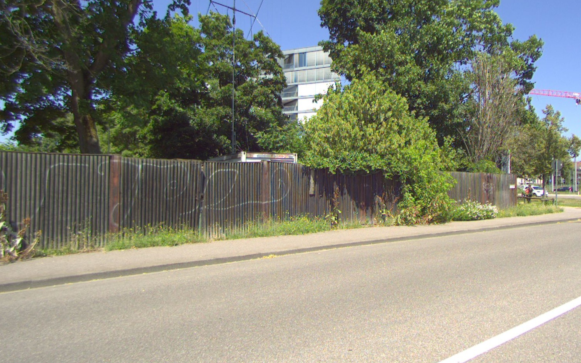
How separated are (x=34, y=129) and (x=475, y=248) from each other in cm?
2076

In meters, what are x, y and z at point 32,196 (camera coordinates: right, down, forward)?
(-5.36, 0.30, 8.18)

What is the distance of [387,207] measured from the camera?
13811 mm

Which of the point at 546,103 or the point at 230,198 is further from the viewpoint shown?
the point at 546,103

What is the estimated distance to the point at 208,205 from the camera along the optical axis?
10216mm

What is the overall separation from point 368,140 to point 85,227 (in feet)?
36.3

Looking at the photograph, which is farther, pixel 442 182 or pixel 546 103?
pixel 546 103

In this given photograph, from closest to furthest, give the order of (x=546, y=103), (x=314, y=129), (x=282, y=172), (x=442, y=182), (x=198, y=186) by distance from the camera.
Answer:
(x=198, y=186)
(x=282, y=172)
(x=442, y=182)
(x=314, y=129)
(x=546, y=103)

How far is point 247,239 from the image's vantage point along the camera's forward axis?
9.61 meters

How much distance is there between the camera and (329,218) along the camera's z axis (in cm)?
1242

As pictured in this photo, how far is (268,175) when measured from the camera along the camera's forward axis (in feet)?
37.2

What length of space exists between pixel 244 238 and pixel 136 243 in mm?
2497

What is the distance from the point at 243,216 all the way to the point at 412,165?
7622 millimetres

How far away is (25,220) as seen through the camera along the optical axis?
7.57 metres

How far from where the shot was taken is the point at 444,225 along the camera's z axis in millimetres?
12780

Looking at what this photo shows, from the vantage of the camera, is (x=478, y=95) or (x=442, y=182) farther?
(x=478, y=95)

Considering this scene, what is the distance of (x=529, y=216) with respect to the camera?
15.9m

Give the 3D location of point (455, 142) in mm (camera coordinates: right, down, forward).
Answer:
(9648, -2183, 21597)

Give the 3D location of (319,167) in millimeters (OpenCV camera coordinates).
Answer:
(956, -438, 12242)

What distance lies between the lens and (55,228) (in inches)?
329

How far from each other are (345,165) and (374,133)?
4211mm

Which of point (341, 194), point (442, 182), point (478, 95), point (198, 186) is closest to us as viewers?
point (198, 186)

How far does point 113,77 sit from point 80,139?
3.40 m
